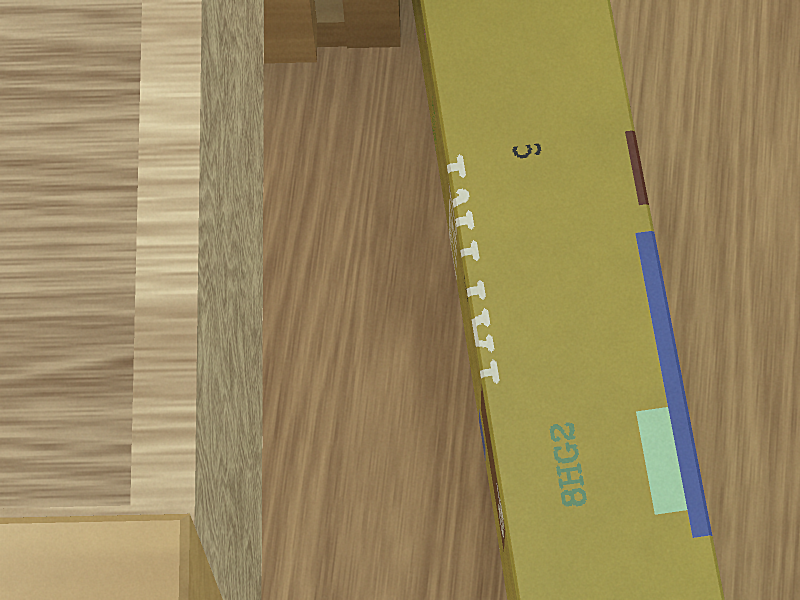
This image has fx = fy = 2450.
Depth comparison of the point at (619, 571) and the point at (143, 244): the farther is the point at (619, 571).
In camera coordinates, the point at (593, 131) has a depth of 58 centimeters.
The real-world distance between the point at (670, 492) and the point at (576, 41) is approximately 11 centimeters.
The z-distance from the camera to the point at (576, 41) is 59 centimeters.
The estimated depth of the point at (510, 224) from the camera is 57 centimeters.
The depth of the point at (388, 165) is 62 centimeters.
